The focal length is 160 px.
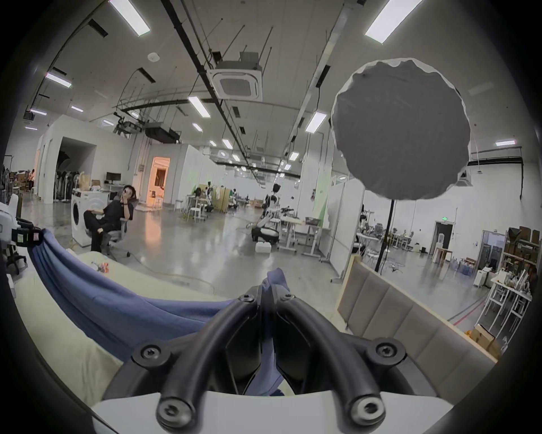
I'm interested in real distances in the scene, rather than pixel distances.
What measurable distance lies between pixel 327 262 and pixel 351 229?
1.16 m

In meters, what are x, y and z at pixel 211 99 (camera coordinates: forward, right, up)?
(3.523, -1.679, 3.320)

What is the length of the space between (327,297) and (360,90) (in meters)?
2.16

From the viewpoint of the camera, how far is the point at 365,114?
616 mm

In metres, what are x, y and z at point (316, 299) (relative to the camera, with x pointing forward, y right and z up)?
(1.797, 0.565, -1.030)

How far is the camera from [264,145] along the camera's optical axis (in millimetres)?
7068

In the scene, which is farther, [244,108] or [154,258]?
[244,108]

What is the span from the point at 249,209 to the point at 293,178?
7.583 ft

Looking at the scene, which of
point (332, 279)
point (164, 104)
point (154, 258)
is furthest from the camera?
point (164, 104)

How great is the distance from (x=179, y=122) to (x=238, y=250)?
6.44 metres

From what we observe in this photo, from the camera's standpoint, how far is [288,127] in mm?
6036

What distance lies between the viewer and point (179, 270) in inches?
73.04

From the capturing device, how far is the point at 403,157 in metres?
0.63

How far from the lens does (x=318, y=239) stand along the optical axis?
419.7 centimetres

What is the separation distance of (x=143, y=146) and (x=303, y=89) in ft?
22.87

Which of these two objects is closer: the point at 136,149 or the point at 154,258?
the point at 154,258

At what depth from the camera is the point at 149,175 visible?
570.7 centimetres

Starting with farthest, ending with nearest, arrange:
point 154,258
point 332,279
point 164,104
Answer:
point 164,104 → point 332,279 → point 154,258

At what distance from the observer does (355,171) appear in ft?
2.84

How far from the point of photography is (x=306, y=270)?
8.918ft

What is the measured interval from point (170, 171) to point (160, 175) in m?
0.88

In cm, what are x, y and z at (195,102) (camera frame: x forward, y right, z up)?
(328.5, -203.4, 306.9)

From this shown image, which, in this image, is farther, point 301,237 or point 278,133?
point 278,133
